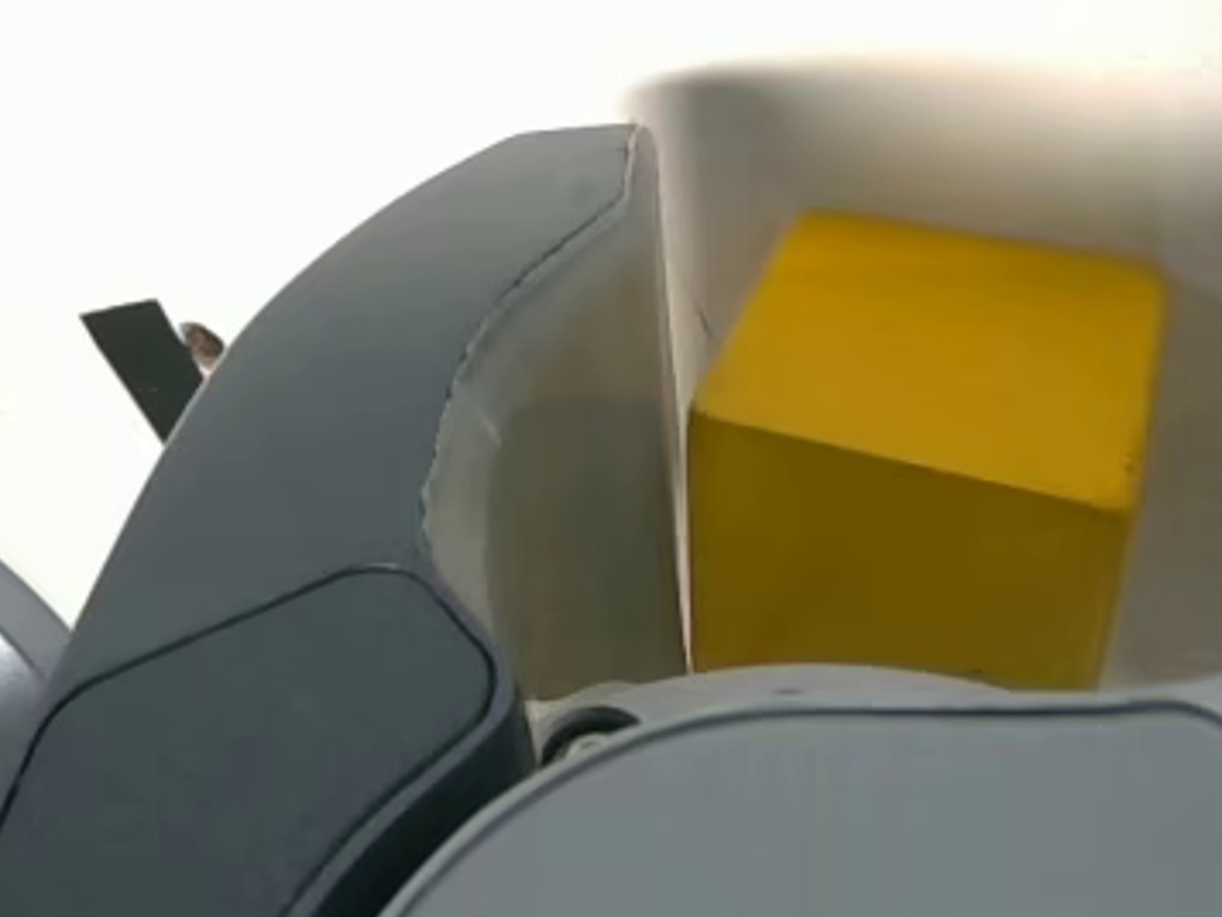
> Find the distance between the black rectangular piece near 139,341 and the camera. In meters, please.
0.218
